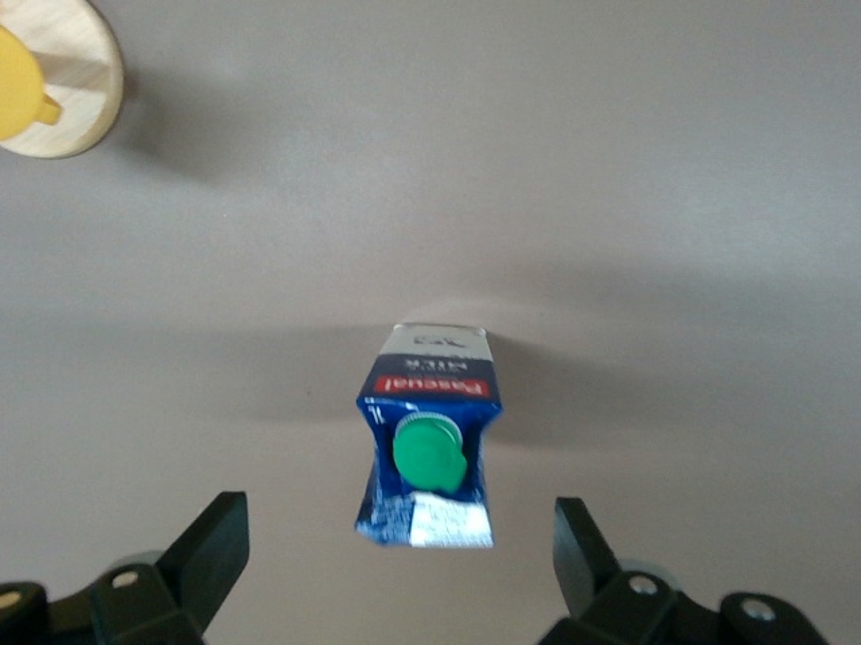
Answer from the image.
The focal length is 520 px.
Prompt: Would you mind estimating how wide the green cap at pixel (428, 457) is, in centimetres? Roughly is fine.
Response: 3 cm

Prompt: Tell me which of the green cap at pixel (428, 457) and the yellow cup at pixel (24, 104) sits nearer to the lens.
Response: the green cap

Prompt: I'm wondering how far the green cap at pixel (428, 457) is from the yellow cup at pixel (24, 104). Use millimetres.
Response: 295 mm

